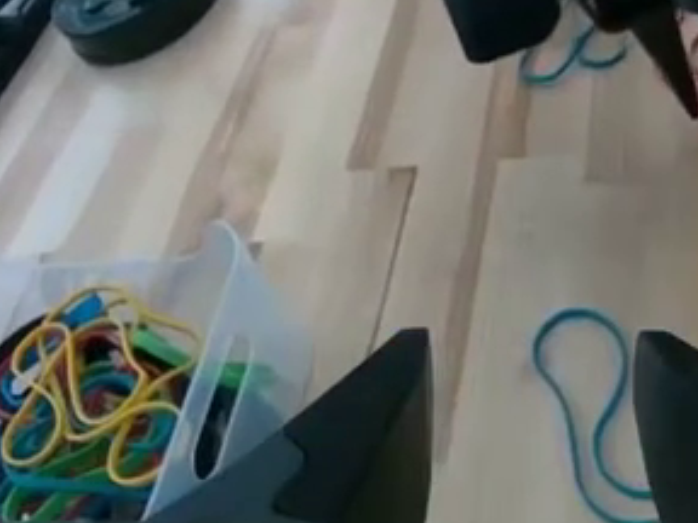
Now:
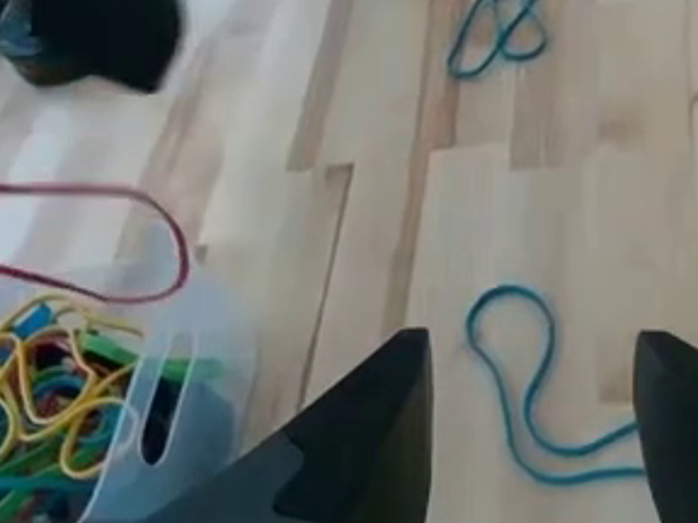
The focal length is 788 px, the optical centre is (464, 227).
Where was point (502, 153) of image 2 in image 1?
[576, 166]
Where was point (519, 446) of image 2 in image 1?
[587, 482]
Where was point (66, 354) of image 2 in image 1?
[115, 348]
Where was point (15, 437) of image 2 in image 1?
[62, 435]
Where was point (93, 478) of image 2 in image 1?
[142, 486]
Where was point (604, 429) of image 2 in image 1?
hidden
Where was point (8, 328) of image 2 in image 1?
[57, 317]
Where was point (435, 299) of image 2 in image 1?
[499, 317]
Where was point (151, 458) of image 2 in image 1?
[203, 471]
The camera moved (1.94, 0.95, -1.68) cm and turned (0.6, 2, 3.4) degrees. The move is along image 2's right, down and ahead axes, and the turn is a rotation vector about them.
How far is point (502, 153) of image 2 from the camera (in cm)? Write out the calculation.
Same point in image 1: (576, 166)
Lens distortion: small
With the camera's turn undone = (576, 166) rotated by (-0.6, -2, -3.4) degrees = (544, 169)
Shift in x = 544 - 502 = 42 px
Pixels from centre = 544 - 464 = 80 px
Depth = (focal length * move right - pixels from centre * move ahead) / shift = (788 * 1.94 - 80 * (-1.68)) / 42 = (1528.72 - (-134.4)) / 42 = 1663.12 / 42 = 39.6 cm
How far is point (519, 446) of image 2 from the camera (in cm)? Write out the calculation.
Same point in image 1: (587, 482)
Lens distortion: small
With the camera's turn undone = (587, 482) rotated by (-0.6, -2, -3.4) degrees = (574, 483)
Shift in x = 574 - 519 = 55 px
Pixels from centre = 574 - 464 = 110 px
Depth = (focal length * move right - pixels from centre * move ahead) / shift = (788 * 1.94 - 110 * (-1.68)) / 55 = (1528.72 - (-184.8)) / 55 = 1713.52 / 55 = 31.2 cm
